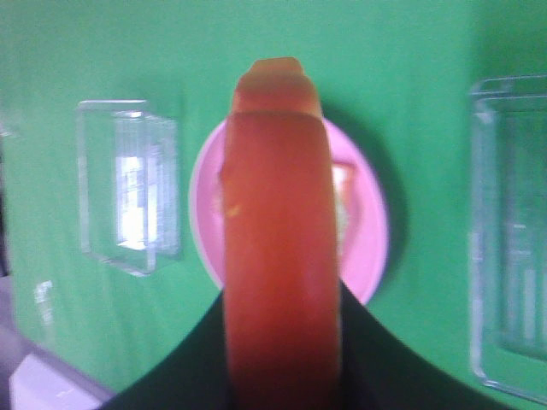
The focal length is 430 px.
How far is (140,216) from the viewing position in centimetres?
54.1

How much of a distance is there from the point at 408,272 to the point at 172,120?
30.7cm

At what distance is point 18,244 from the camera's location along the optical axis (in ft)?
2.431

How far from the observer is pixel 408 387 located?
65 millimetres

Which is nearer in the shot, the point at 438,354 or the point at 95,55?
the point at 438,354

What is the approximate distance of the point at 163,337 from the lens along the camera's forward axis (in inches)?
21.01

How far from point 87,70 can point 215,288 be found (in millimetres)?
347

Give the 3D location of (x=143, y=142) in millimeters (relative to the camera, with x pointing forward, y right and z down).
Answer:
(525, -160, -58)

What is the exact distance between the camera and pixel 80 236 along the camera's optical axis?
626 millimetres

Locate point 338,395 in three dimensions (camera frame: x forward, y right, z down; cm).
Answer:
(7.0, 1.1, 3.4)

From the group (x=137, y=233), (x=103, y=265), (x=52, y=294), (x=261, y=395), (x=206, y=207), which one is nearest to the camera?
(x=261, y=395)

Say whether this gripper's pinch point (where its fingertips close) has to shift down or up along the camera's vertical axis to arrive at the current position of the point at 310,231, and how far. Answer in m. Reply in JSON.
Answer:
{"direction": "up", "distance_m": 0.024}

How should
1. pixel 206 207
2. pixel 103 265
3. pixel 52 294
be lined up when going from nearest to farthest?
1. pixel 206 207
2. pixel 103 265
3. pixel 52 294

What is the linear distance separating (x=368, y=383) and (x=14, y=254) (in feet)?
2.749

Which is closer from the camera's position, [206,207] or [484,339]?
[484,339]

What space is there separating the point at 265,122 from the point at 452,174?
0.939ft

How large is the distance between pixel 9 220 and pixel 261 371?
82.4 cm

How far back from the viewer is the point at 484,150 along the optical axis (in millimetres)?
311

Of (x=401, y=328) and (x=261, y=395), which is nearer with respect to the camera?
(x=261, y=395)

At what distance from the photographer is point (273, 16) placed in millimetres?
406

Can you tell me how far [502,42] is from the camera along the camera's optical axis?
30.1cm

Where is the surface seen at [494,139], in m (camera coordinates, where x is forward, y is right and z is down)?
(0.307, 0.157, -0.035)

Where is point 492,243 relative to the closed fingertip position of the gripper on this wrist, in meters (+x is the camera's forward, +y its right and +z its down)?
(0.190, 0.158, 0.007)

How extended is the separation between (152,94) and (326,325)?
489 millimetres

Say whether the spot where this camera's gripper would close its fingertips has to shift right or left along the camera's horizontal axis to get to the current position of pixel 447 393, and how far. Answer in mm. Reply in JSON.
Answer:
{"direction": "right", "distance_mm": 25}

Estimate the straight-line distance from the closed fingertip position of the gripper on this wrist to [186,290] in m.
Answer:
0.405

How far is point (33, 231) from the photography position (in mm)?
706
